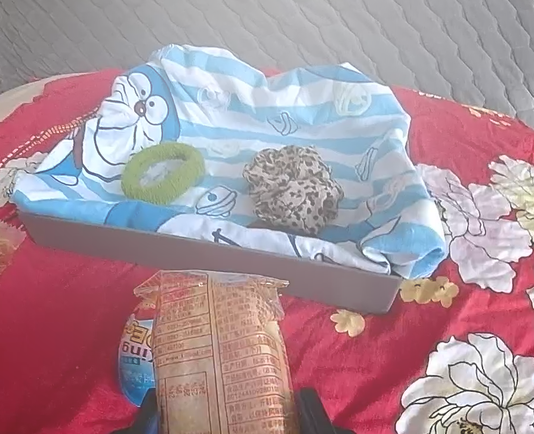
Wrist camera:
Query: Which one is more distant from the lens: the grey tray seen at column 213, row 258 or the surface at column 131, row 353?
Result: the grey tray seen at column 213, row 258
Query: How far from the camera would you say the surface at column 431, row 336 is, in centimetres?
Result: 19.6 cm
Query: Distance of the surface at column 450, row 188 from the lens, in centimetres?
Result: 31.9 cm
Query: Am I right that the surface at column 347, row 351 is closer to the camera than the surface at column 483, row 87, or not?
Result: yes
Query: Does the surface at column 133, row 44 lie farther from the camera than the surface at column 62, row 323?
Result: yes
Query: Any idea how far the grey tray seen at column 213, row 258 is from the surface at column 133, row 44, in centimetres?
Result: 56.8 cm
